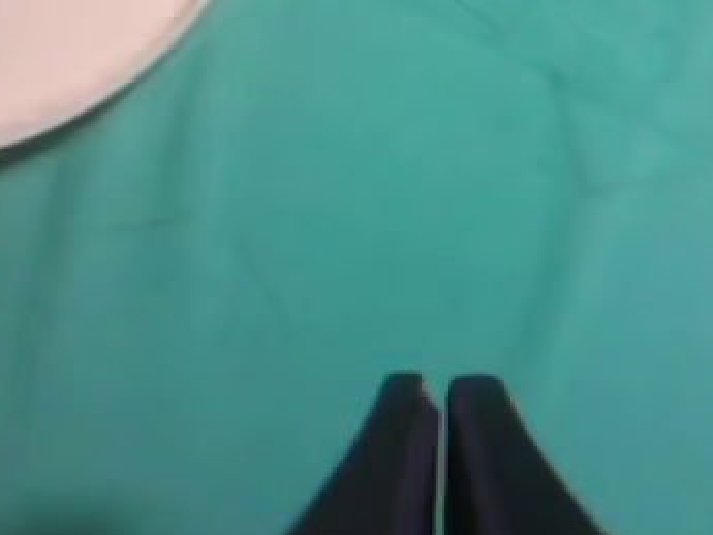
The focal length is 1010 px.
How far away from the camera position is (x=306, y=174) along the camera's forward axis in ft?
0.94

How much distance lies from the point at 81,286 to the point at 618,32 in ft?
0.54

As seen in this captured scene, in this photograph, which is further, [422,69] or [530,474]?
[422,69]

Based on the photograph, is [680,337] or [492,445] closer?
[492,445]

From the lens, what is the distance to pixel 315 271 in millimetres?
283

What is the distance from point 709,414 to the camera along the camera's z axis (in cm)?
26.4

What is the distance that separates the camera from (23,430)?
0.29m

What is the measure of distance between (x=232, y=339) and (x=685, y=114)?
0.454 feet

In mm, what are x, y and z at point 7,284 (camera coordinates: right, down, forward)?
(-96, 4, 293)

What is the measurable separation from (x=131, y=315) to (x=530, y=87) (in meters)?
0.13

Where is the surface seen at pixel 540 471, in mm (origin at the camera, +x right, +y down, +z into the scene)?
(17, 19, 95)

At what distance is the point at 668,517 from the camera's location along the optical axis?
26.6cm

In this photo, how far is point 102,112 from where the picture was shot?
11.48 inches

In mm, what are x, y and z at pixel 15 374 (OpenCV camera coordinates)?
(-92, 28, 291)

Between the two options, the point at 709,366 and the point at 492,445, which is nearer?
the point at 492,445

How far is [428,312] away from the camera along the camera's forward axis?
278 mm

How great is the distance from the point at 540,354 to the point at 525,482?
18.5cm

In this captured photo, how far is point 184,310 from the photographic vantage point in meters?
0.29

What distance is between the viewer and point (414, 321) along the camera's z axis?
27.8 cm

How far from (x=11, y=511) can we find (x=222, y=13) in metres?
0.15
